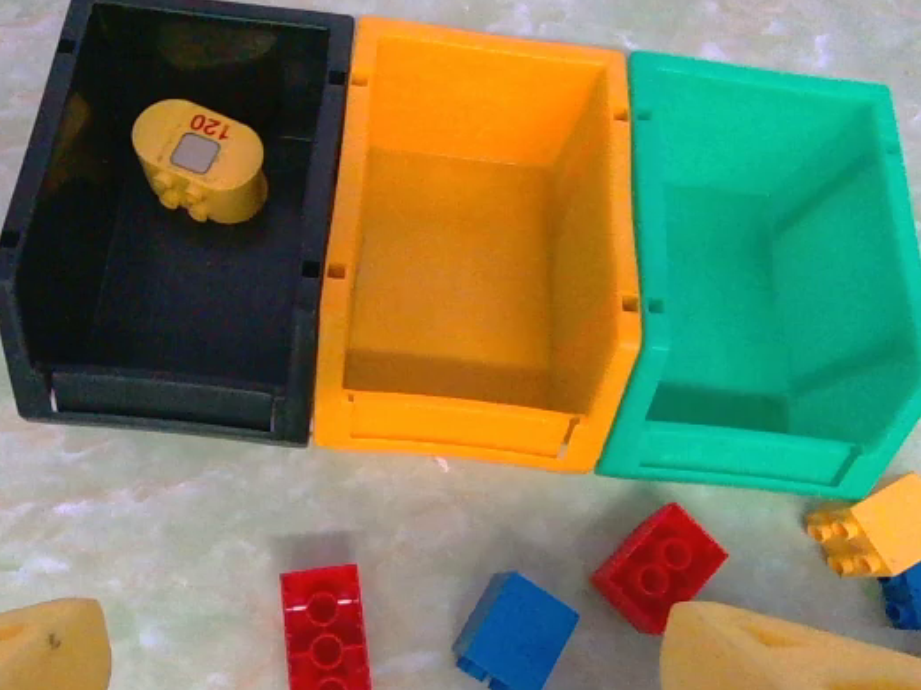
Prompt: Seen in this image, does the gripper lie right or left of the red lego near (324, 621)?
Response: Right

Prompt: Is the black container near (147, 317) located right or left of the gripper in the camera view?
Response: Left

Prompt: In the camera's frame, what displacement brings the blue lego near (520, 627) to where the orange-yellow bin near (479, 294) is? Give left/right, up/down and forward/back. Answer in centimeters.
Response: 0.5 cm left / 13.9 cm up / 7.4 cm forward

Prompt: Image question: is the orange-yellow bin near (479, 294) up or down from the red lego near (324, 621)?
Response: Up

Prompt: Quick one: in the image, is the black container near (147, 317) down or up from the red lego near (324, 621)?
Response: Up

